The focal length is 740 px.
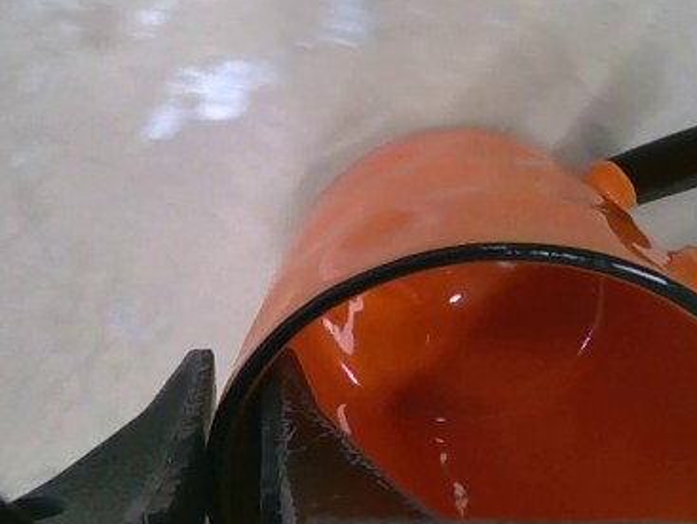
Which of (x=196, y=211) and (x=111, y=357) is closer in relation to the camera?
(x=196, y=211)

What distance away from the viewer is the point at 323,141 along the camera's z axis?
0.599ft

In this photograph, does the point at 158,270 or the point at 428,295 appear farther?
the point at 158,270

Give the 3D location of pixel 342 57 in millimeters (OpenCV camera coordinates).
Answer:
(-2, -48, 174)

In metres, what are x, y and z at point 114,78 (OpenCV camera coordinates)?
(-0.059, -0.046, 0.181)

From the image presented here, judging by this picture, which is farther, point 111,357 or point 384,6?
point 111,357

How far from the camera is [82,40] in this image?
0.178 metres

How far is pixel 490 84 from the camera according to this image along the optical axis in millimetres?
174

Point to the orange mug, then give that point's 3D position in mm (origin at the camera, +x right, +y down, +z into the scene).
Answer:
(521, 348), at (41, 20, 180)

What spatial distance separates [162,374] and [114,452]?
12.7 centimetres

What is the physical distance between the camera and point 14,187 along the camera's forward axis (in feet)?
0.641

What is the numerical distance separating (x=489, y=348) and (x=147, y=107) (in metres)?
0.104

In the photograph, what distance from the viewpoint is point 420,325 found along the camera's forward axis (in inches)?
7.18

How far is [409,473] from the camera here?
0.172 m

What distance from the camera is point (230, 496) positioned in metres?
0.112

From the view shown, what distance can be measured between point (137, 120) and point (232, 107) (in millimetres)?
26

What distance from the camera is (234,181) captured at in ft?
0.619
